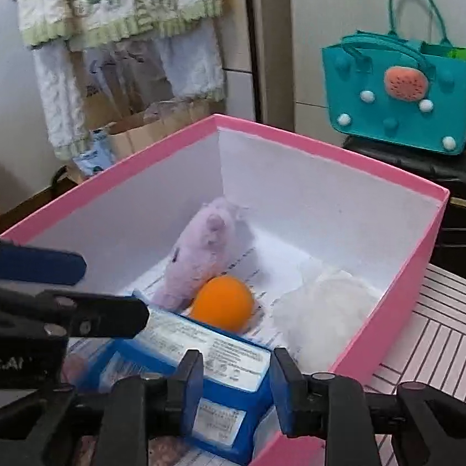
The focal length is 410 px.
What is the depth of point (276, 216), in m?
0.354
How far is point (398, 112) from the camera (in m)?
0.724
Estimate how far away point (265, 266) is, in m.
0.350
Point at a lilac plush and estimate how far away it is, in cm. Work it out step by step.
Pixel: (200, 252)
Edge pixels: (176, 245), (223, 266)
Size in the image = sqrt((223 - 176)^2 + (266 - 245)^2) = 51 px
Actual size: about 3.8 cm
Depth = focal length * actual size / size in the image = 410 * 3.8 / 51 = 30.5 cm
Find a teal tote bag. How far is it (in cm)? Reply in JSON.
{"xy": [408, 92], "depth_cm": 66.1}
